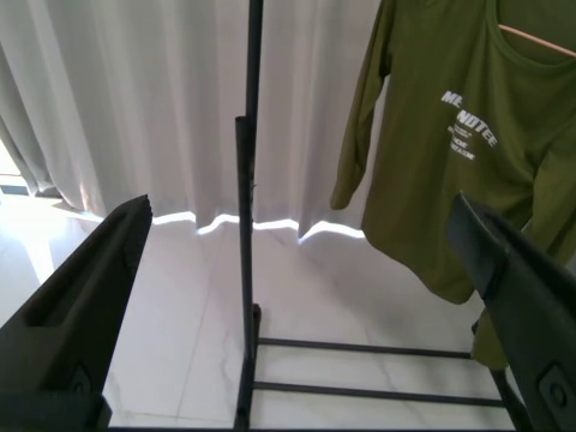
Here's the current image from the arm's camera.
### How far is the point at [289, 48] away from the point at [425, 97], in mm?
Roughly 655 millimeters

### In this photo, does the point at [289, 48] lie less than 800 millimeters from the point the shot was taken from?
Nope

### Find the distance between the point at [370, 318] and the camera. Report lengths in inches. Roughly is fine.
Roughly 51 inches

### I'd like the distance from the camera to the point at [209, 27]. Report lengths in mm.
Roughly 1196 millimeters

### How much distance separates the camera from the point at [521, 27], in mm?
Roughly 561 millimeters

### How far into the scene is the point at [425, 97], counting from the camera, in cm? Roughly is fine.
Roughly 71 centimeters

